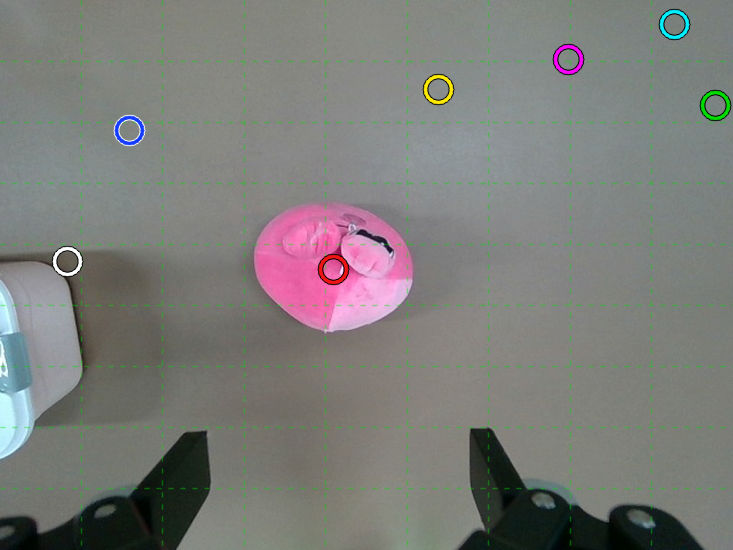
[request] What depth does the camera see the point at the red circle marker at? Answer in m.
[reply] 0.456
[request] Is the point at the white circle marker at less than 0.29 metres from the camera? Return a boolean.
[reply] false
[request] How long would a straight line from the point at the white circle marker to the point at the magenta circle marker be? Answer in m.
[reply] 0.720
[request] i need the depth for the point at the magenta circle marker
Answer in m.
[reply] 0.549
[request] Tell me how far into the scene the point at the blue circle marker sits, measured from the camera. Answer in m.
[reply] 0.580
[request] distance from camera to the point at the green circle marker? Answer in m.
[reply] 0.554
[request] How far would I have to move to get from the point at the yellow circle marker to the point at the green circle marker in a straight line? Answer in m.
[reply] 0.349
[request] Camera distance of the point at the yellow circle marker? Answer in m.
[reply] 0.560
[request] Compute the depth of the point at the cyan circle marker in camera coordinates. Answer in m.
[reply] 0.538
